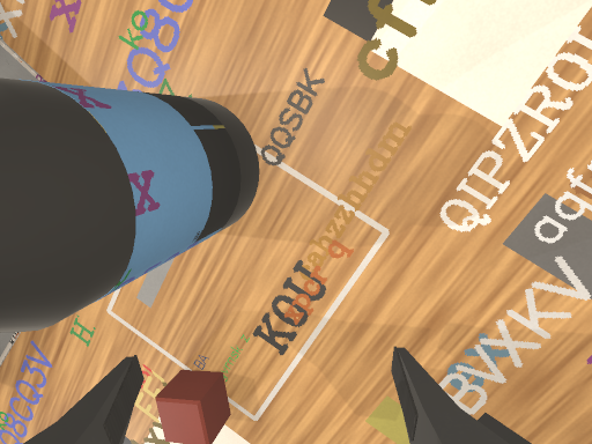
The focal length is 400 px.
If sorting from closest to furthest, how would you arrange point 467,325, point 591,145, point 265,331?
point 591,145, point 467,325, point 265,331

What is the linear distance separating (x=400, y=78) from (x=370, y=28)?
0.02 meters

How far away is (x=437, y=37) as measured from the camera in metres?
0.11

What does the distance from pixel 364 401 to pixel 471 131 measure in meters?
0.10

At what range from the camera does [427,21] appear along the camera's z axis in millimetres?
107

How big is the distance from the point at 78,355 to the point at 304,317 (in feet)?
0.36

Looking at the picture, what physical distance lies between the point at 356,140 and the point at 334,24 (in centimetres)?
3.3

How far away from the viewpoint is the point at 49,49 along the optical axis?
5.66 inches

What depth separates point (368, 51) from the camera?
113 millimetres

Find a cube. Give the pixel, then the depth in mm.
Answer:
(193,407), 140 mm

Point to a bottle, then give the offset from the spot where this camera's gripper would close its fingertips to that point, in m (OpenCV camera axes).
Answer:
[108,191], offset (-0.024, -0.046, -0.046)

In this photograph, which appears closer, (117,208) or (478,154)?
(117,208)

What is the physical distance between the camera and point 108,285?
0.248 feet

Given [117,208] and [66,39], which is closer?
[117,208]

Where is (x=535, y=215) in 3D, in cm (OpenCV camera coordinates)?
(6.7, -0.2, 11.1)

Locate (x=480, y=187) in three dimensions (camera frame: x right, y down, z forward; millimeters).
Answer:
(53, -10, 113)

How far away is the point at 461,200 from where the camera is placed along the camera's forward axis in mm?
116

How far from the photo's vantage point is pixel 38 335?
0.18 m

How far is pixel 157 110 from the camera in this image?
0.09 meters
